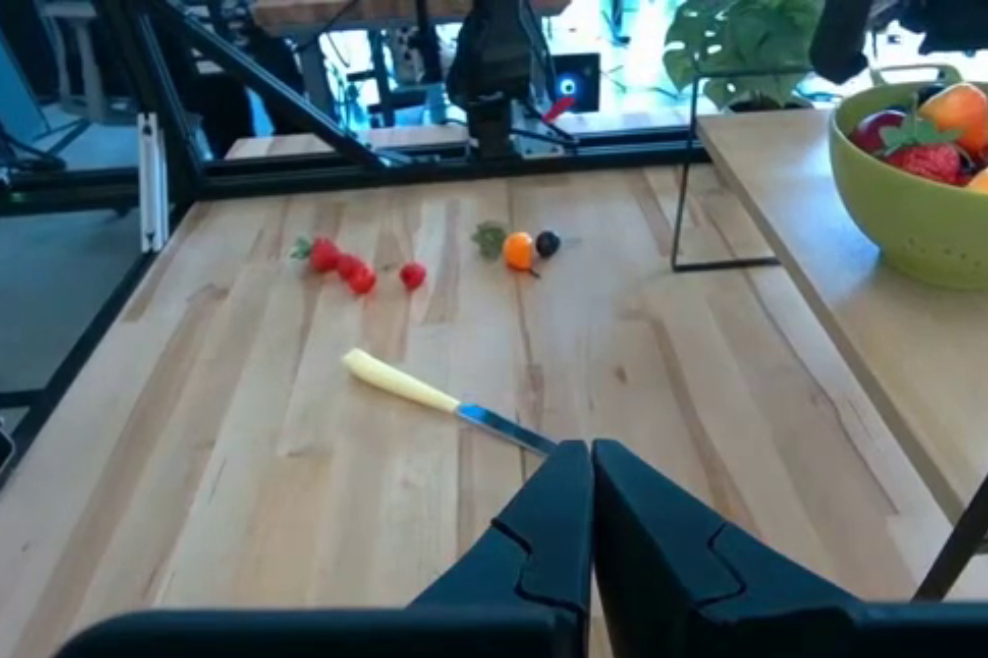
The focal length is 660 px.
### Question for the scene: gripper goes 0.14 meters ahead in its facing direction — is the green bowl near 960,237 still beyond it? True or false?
True.

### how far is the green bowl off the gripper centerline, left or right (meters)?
right: 0.177

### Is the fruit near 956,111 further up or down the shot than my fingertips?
Up.

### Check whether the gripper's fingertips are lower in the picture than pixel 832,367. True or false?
True.

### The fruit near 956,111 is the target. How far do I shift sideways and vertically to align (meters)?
right: 0.185, up: 0.059

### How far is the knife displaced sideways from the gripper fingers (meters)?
left: 0.137

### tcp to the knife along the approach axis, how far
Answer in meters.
0.383

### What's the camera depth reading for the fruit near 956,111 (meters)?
0.307

